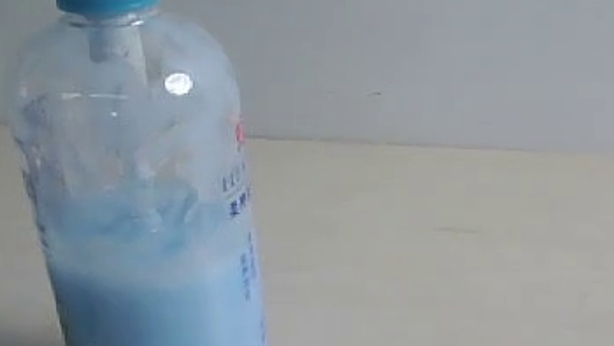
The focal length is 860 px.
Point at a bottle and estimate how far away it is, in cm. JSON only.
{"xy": [127, 113], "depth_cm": 31.8}
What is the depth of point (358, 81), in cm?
68.4
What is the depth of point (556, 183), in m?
0.648
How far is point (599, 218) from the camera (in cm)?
59.9
